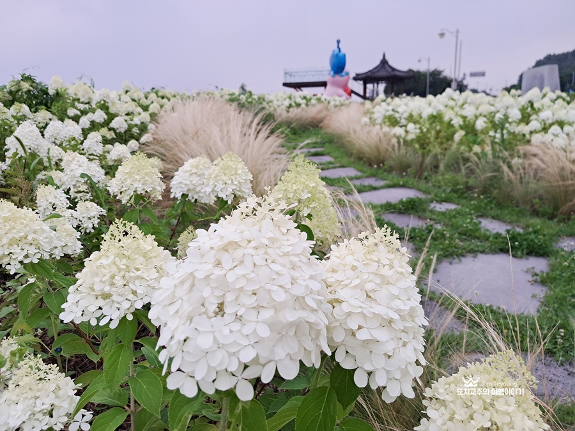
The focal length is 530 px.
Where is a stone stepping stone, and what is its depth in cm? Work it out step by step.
Location: (494, 281)
Opposite edges: (433, 274), (545, 287)
Size in the image = sqrt((545 - 433)^2 + (287 - 274)^2) = 113 px
Actual size ≈ 53.8 cm
Depth = focal length * actual size / size in the image = 530 * 53.8 / 113 = 252.3 cm
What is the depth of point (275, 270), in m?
1.187
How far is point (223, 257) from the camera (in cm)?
119.6
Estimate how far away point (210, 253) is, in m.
1.207
